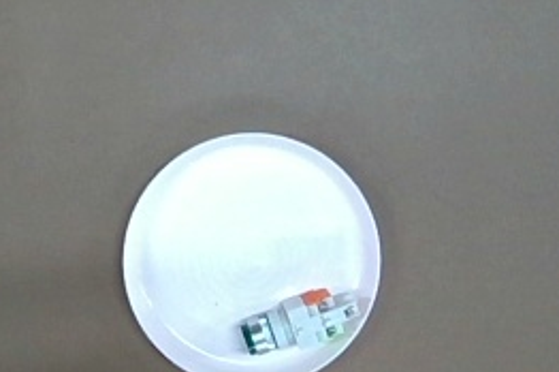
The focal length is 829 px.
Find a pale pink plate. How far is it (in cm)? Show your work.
Location: (235, 223)
Opposite edges: (122, 261), (380, 261)
Apparent span = 380 - 122 = 258 px
Physical span ≈ 18.6 cm
Depth = focal length * physical span / apparent span = 829 * 18.6 / 258 = 59.8 cm
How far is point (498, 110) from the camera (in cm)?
59.7
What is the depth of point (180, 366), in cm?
59.8
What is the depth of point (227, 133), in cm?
60.4
